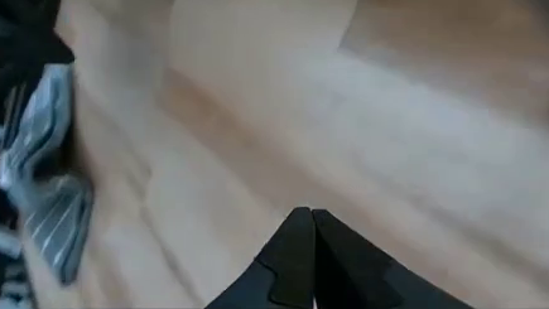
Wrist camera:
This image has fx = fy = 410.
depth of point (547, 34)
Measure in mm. 132 millimeters
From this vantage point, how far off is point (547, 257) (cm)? 12.6 centimeters
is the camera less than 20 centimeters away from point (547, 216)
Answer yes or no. yes
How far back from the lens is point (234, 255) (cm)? 23.5 centimeters
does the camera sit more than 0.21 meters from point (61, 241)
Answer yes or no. yes
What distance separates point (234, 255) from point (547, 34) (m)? 0.181 meters
